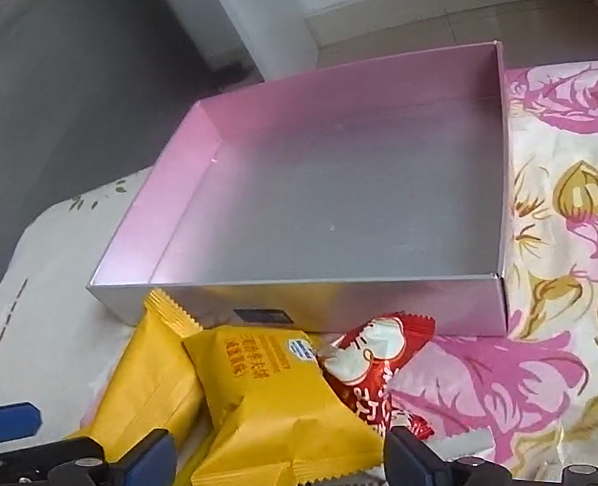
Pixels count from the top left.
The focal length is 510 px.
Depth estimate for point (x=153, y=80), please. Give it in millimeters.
971 mm

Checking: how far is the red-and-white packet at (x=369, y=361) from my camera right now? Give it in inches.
7.8 in

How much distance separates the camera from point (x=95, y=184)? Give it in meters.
0.780 m

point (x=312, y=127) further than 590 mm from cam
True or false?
false

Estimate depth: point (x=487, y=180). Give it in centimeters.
29.2 cm

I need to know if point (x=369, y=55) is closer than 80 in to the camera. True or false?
true

